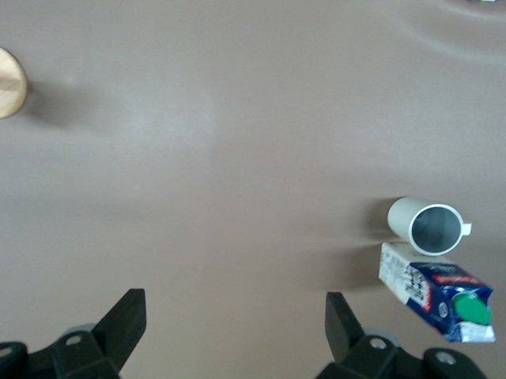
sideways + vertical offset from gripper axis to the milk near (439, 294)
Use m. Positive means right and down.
(0.253, 0.093)
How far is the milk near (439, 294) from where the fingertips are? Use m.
0.355
